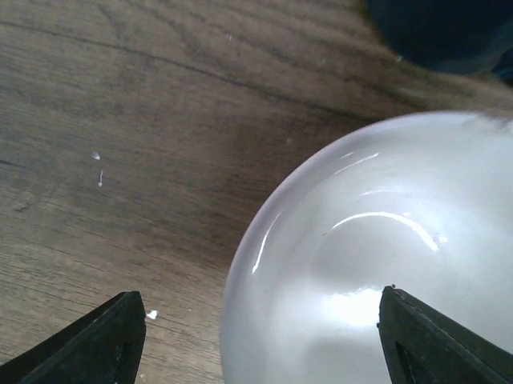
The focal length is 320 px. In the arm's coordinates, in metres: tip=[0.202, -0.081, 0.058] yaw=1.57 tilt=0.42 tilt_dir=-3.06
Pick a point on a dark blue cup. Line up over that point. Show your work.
Dark blue cup: at (450, 36)
Going straight down, the gripper lands at: (264, 272)
Error right in the picture ≈ 0.080 m
Error up in the picture ≈ 0.101 m
Picture right, in the arm's axes = (cos(yaw), sin(yaw)) = (cos(1.57), sin(1.57)) = (0.001, 1.000)
Picture up, in the arm's axes = (-sin(yaw), cos(yaw)) = (-1.000, 0.001)
Move = error right × picture right + error up × picture up = 0.080 × (0.001, 1.000) + 0.101 × (-1.000, 0.001) = (-0.101, 0.080) m
Goal = tip + move = (0.202, -0.081) + (-0.101, 0.080) = (0.101, -0.001) m
Distance to move = √((-0.101)² + 0.080²) = 0.129 m
Lined up before the move (within 0.02 m)? 0.129 ≥ 0.02, so no
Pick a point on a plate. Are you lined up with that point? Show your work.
Plate: at (403, 204)
Going straight down, the gripper lands at: (264, 272)
Error right in the picture ≈ 0.063 m
Error up in the picture ≈ 0.029 m
Picture right, in the arm's axes = (cos(yaw), sin(yaw)) = (cos(1.57), sin(1.57)) = (0.001, 1.000)
Picture up, in the arm's axes = (-sin(yaw), cos(yaw)) = (-1.000, 0.001)
Move = error right × picture right + error up × picture up = 0.063 × (0.001, 1.000) + 0.029 × (-1.000, 0.001) = (-0.029, 0.063) m
Goal = tip + move = (0.202, -0.081) + (-0.029, 0.063) = (0.173, -0.018) m
Distance to move = √((-0.029)² + 0.063²) = 0.069 m
Lined up (within 0.02 m)? 0.069 ≥ 0.02, so no
